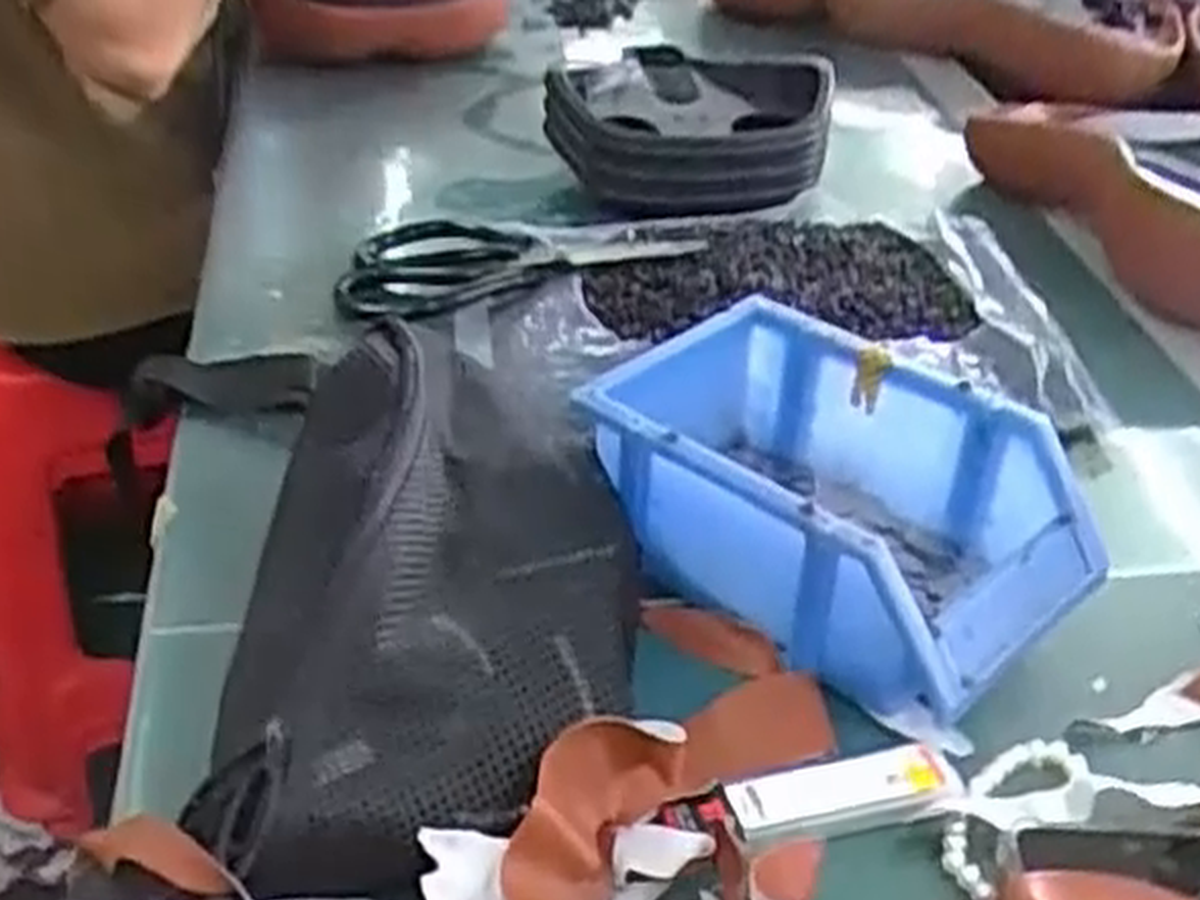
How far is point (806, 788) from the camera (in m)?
0.456
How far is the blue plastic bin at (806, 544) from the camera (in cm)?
54.5
